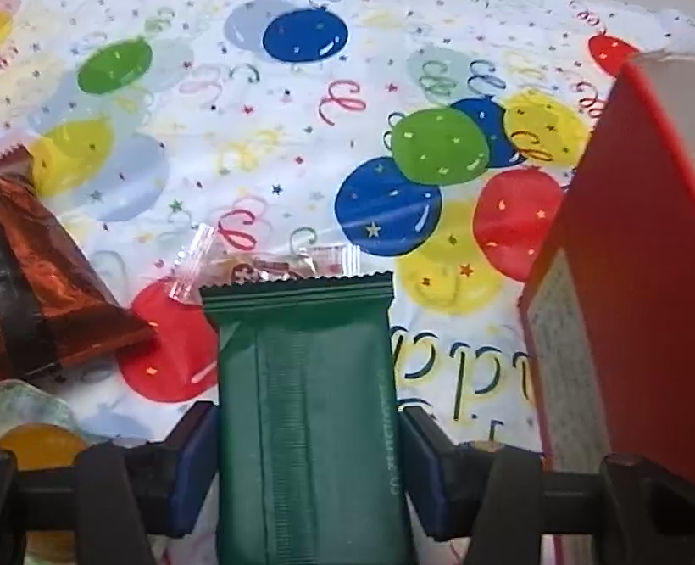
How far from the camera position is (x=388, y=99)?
28.5 centimetres

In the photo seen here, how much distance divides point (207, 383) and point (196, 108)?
0.14m

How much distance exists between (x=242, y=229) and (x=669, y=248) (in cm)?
15.8

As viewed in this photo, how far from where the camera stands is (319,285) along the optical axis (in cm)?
16.1

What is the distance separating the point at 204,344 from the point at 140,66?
163 millimetres

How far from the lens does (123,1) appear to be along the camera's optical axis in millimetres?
329

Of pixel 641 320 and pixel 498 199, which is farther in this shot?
pixel 498 199

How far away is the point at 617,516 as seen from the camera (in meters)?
0.07

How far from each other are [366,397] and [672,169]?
8.6cm

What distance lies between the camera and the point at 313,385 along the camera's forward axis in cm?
14.6

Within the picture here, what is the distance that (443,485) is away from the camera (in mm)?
102

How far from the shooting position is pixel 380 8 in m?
0.33

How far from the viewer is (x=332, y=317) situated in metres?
0.16

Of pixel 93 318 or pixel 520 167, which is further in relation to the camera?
pixel 520 167

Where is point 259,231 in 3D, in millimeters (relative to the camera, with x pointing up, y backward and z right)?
(19, -237, -33)

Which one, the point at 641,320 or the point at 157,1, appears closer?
the point at 641,320

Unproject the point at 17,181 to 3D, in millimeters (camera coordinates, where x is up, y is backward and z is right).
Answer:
(34, -194, -113)
